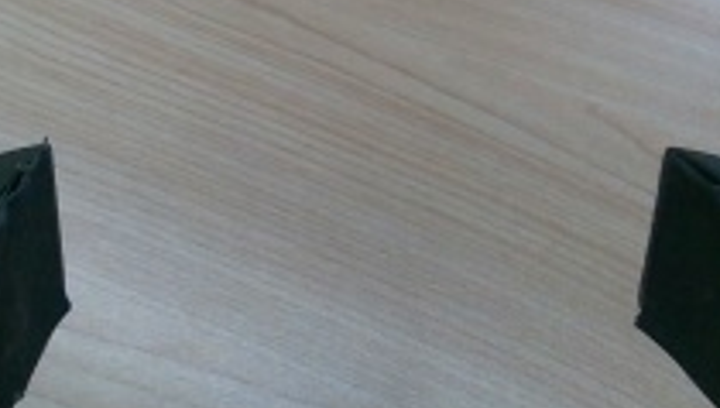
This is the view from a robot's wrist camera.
Of the two, the spot at pixel 49,361 and the spot at pixel 454,180, which one is farther back? Answer in a sentence. Between the spot at pixel 49,361 and the spot at pixel 454,180, the object deeper in the scene is the spot at pixel 454,180.
Depth estimate for the spot at pixel 183,159, please. In centimeters, please. Answer in a sentence. The camera is separated from the spot at pixel 183,159 by 18.1 cm.
the depth at the spot at pixel 162,269 (centimeters)? Answer in a sentence. From the look of it, the spot at pixel 162,269 is 17.0 cm from the camera.
